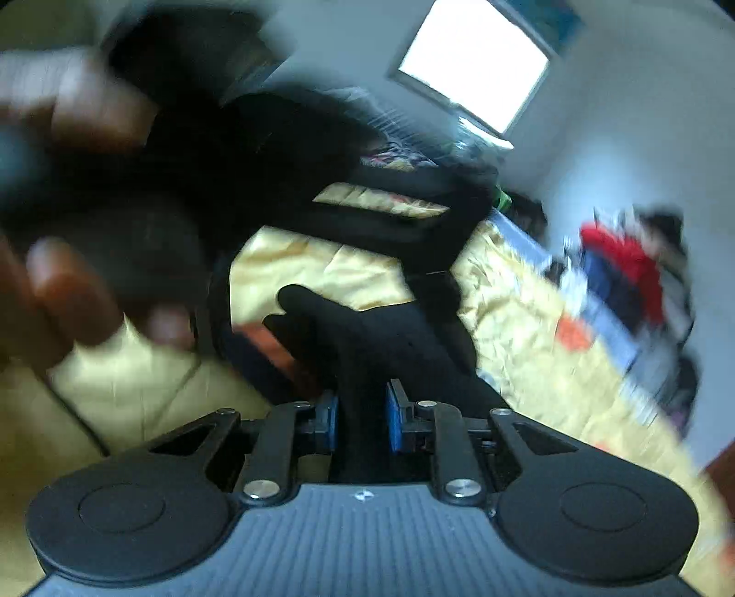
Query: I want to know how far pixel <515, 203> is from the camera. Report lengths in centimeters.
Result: 246.5 cm
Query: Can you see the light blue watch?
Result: no
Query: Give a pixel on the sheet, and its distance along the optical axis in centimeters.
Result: <321, 267>, 29.9 cm
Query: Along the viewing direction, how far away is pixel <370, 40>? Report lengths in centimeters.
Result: 155.6 cm
